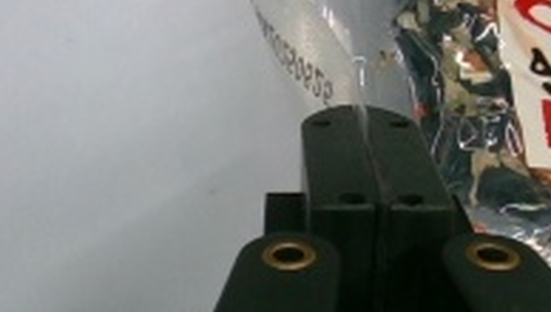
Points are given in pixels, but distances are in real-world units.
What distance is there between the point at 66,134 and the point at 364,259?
8.6 centimetres

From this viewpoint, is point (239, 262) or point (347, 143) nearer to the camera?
point (239, 262)

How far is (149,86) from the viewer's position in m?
0.154

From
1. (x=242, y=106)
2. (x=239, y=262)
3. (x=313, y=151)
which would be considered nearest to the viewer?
(x=239, y=262)

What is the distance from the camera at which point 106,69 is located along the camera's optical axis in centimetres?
15.5

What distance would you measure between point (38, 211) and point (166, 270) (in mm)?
30

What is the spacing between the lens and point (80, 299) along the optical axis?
12.5 cm

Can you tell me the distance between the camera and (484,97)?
144 mm

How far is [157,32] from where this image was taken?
16.4 cm

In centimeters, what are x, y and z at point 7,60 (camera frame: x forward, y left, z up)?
(15.2, 6.4, 2.2)

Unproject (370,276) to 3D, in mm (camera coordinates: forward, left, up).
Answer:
(87, -14, -17)

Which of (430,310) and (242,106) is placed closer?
(430,310)

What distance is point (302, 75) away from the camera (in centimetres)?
15.6

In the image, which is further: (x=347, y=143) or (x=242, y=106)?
(x=242, y=106)

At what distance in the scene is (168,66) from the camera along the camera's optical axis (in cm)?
15.8

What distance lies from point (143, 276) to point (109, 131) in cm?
3.7

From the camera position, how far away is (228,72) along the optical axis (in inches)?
6.35

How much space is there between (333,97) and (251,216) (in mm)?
34

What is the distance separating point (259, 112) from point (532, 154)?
0.066 m

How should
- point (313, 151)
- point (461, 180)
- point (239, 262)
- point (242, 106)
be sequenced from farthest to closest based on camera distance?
point (242, 106), point (461, 180), point (313, 151), point (239, 262)

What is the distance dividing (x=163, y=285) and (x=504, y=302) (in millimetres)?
79

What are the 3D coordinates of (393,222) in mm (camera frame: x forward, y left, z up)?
(84, -16, -9)

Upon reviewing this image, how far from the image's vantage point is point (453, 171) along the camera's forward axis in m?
0.130
